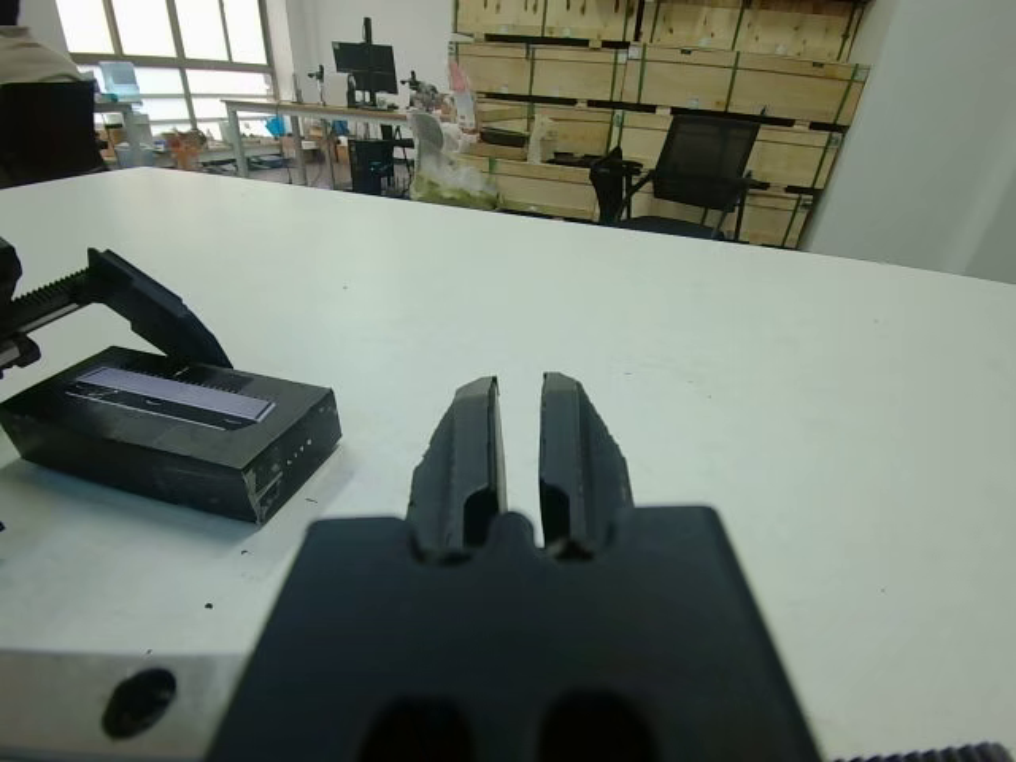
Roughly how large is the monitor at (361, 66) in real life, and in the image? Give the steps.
True span ≈ 41.6 cm
Edge pixels: (337, 66), (394, 68)
Apparent span = √((394 − 337)² + (68 − 66)²) = 57 px
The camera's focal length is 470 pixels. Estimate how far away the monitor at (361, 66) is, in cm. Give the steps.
Distance from the camera = focal length × true span / apparent span = 470 × 41.6 / 57 = 343.0 cm
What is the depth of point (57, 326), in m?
0.290
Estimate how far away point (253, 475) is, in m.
0.162
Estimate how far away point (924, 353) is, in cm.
36.0
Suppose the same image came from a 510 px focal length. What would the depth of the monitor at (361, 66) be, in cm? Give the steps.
Distance from the camera = focal length × true span / apparent span = 510 × 41.6 / 57 = 372.2 cm
